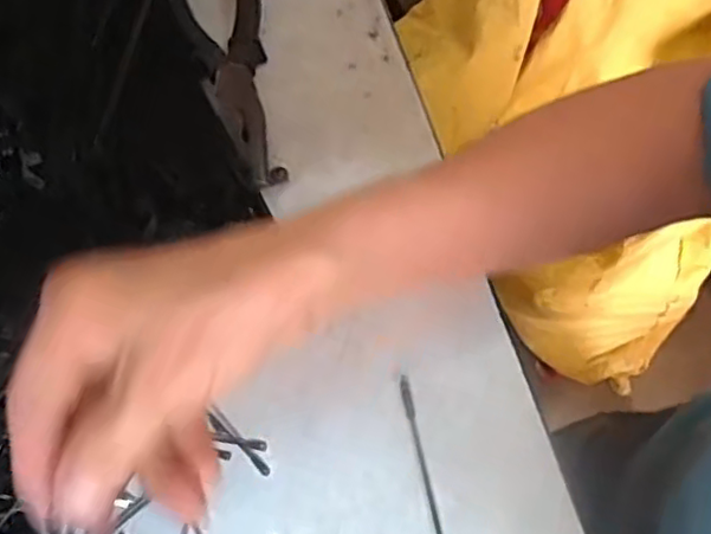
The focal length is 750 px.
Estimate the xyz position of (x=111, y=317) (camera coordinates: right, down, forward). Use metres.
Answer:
(-0.073, 0.015, 0.232)

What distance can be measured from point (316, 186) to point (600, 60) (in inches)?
22.48

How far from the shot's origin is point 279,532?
31.5 cm

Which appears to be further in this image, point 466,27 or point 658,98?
point 466,27

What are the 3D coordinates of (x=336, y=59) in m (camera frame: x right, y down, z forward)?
(-0.010, -0.115, 0.416)

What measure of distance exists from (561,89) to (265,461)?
0.63 m

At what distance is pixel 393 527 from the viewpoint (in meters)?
0.31

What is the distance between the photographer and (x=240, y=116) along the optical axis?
0.39 metres

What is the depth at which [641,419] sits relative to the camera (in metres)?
0.53

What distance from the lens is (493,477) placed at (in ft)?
1.02

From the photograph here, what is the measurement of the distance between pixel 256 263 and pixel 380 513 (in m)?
0.13

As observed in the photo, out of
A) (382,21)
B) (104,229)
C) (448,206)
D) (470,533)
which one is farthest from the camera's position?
(382,21)

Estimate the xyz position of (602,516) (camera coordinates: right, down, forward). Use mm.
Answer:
(129, 129, 381)

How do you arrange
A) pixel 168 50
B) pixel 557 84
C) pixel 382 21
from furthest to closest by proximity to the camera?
pixel 557 84
pixel 168 50
pixel 382 21

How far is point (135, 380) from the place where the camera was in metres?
0.23

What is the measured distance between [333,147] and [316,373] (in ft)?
0.40

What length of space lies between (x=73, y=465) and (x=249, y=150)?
18.7 cm

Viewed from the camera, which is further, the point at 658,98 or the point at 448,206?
the point at 658,98

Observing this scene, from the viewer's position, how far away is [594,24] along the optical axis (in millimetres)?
813

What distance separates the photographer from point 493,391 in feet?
1.08

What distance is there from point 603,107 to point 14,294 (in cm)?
27.2

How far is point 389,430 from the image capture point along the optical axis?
32.7 centimetres
